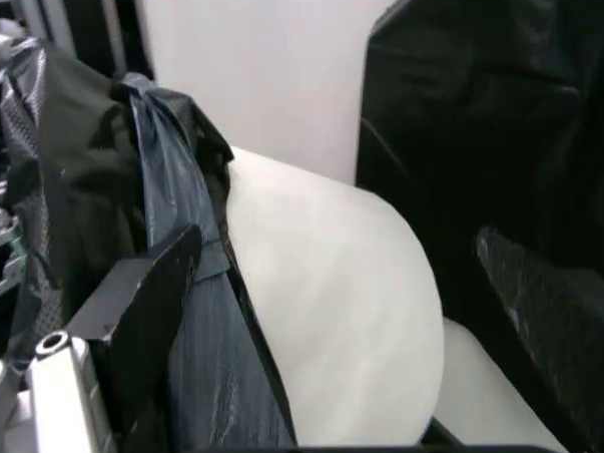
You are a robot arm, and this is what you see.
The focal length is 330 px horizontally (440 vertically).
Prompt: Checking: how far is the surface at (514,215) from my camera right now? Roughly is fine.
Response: 0.30 meters

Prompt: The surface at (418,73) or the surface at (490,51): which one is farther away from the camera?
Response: the surface at (418,73)

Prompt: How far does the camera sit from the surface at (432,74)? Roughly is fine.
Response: 0.31 meters

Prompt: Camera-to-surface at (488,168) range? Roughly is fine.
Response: 0.30 meters

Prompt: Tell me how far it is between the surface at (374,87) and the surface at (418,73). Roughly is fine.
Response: 0.05 meters

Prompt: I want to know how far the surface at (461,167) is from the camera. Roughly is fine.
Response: 0.32 meters

